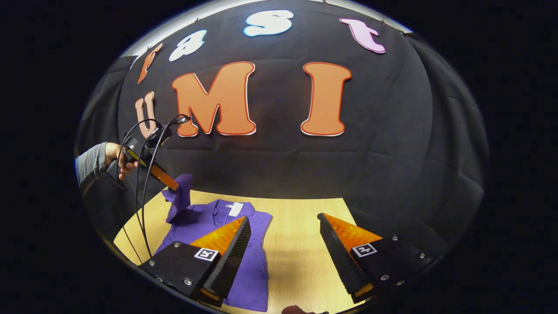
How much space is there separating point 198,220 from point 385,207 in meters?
0.964

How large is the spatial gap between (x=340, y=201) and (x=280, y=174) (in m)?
0.368

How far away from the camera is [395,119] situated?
403 millimetres

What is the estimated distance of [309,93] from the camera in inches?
15.50

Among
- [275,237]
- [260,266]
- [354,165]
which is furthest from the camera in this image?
[354,165]

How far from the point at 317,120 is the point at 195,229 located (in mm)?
662

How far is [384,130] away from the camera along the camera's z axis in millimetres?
438

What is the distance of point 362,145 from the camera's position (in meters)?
0.490

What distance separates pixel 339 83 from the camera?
36.4 centimetres

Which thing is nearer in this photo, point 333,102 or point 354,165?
point 333,102

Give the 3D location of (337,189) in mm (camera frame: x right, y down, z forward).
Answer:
(280, 157, 639)

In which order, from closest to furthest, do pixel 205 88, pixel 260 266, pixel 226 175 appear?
pixel 260 266, pixel 205 88, pixel 226 175

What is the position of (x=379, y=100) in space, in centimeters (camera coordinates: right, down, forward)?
(36.6, -25.2, 37.8)

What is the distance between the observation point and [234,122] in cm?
45.6

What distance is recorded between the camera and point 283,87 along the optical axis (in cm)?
38.8

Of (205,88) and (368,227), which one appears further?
(368,227)

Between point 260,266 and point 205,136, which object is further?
point 205,136

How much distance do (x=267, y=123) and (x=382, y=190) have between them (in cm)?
69.0

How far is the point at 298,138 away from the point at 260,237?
0.433 m

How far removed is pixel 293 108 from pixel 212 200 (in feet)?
2.103

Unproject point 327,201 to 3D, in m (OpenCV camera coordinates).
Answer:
(0.246, 0.240, 0.673)

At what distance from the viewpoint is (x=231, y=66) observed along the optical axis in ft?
1.122

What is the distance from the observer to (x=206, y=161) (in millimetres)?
573
